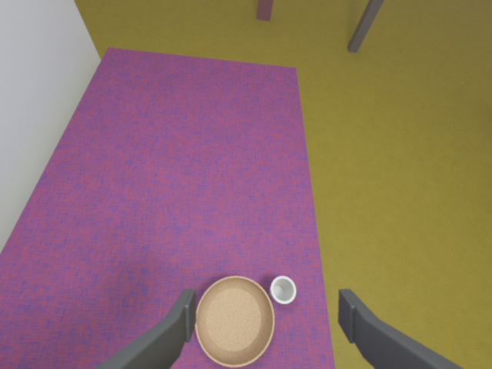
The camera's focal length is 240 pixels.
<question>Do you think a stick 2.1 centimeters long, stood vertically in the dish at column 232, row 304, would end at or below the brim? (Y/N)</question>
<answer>Y.</answer>
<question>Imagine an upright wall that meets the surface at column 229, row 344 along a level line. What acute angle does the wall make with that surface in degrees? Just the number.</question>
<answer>90</answer>
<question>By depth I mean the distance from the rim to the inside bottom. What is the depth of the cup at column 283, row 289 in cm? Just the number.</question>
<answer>5.4</answer>
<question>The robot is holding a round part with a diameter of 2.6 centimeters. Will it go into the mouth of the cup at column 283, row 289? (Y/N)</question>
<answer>Y.</answer>
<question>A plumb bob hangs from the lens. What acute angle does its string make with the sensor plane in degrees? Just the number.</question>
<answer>60</answer>
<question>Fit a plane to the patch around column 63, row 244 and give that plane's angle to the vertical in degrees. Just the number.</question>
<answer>90</answer>
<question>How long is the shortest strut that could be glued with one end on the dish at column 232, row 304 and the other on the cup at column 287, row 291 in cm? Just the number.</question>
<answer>0.6</answer>
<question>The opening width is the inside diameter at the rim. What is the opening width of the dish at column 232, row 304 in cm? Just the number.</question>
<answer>13.0</answer>
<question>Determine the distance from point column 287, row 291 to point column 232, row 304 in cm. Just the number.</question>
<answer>10.7</answer>
